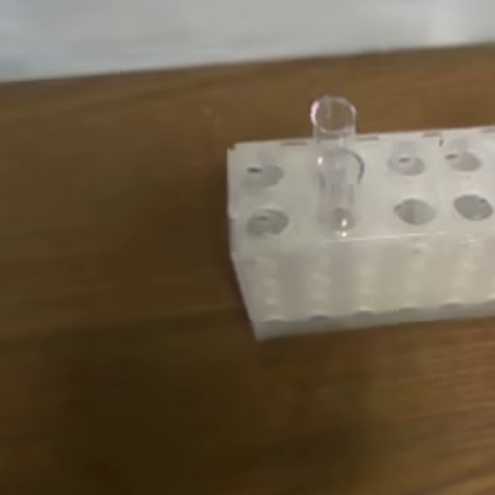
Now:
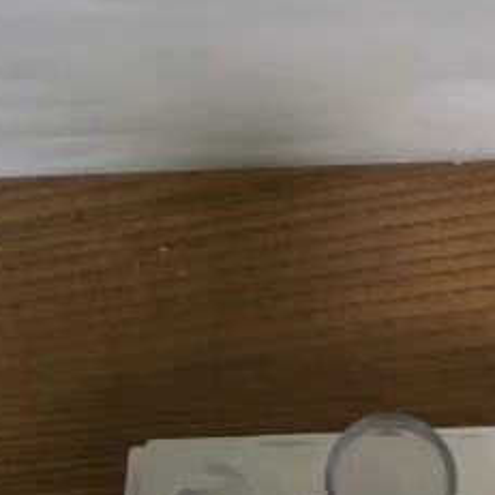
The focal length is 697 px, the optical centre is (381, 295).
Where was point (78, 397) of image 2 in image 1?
[168, 190]
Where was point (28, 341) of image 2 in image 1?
[134, 163]
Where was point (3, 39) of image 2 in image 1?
out of view
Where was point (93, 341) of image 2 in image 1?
[172, 161]
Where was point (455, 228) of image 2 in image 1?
[381, 89]
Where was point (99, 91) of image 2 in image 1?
[163, 13]
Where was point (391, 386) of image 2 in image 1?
hidden
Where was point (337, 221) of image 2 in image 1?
[309, 89]
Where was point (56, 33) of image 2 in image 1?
out of view
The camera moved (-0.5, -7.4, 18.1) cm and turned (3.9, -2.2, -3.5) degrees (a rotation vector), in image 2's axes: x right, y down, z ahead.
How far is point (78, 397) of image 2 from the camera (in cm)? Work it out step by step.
In image 1: (168, 190)
Lens distortion: small
Without the rotation = (168, 190) rotated by (-3.9, 2.2, 3.5) degrees = (204, 227)
Disparity in y = 227 - 397 = -170 px
Pixels from centre = 227 - 295 = -68 px
Depth = (focal length * move down - pixels from centre * move ahead) / disparity = (697 * (-7.4) - (-68) * 18.1) / (-170) = (-5157.8 - (-1230.8)) / (-170) = -3927 / (-170) = 23.1 cm
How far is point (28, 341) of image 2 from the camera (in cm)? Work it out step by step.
In image 1: (134, 163)
Lens distortion: small
Without the rotation = (134, 163) rotated by (-3.9, 2.2, 3.5) degrees = (173, 199)
Disparity in x = 173 - 28 = 145 px
Pixels from centre = 173 - 381 = -208 px
Depth = (focal length * move right - pixels from centre * move ahead) / disparity = (697 * (-0.5) - (-208) * 18.1) / 145 = (-348.5 - (-3764.8)) / 145 = 3416.3 / 145 = 23.6 cm
